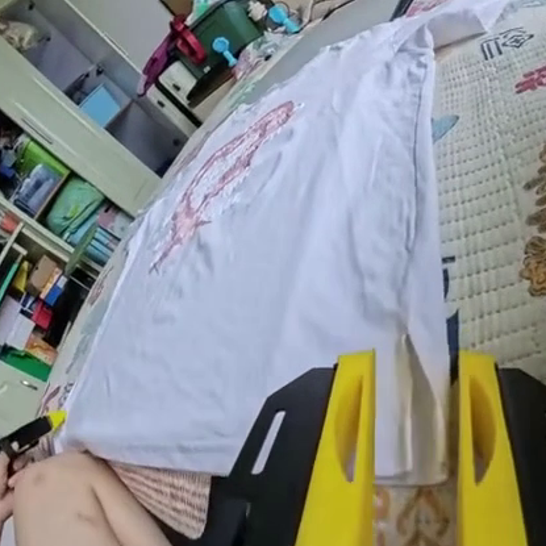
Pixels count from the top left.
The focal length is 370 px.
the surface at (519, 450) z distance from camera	6.1 centimeters
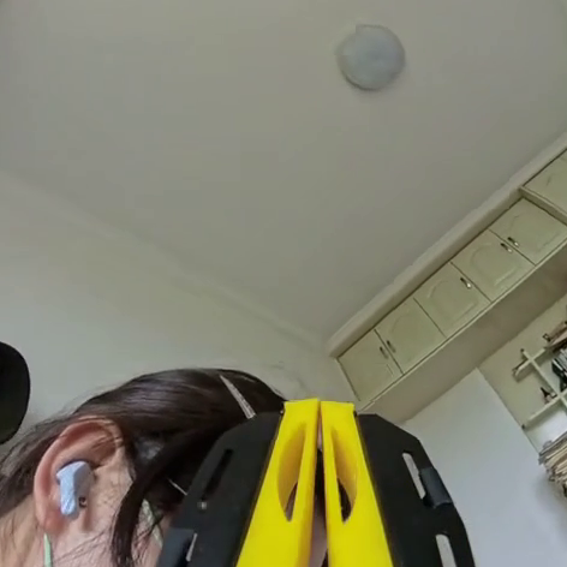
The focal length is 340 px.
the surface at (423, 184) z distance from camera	211.3 centimeters
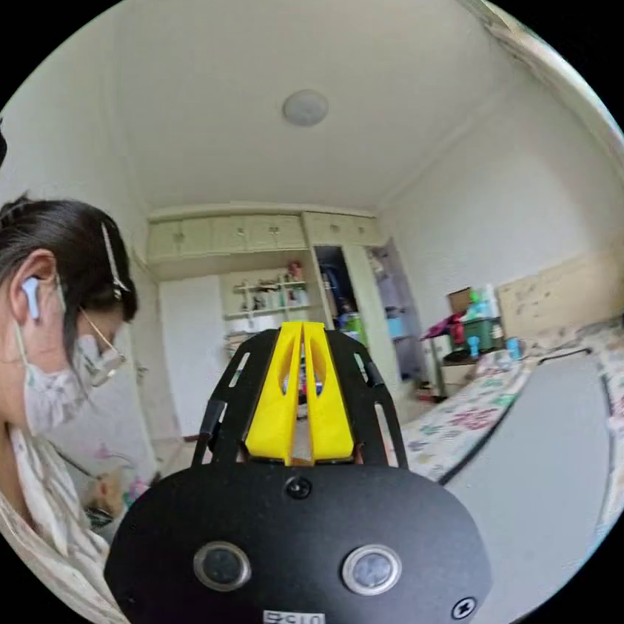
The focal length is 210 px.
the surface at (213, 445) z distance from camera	5.6 centimeters
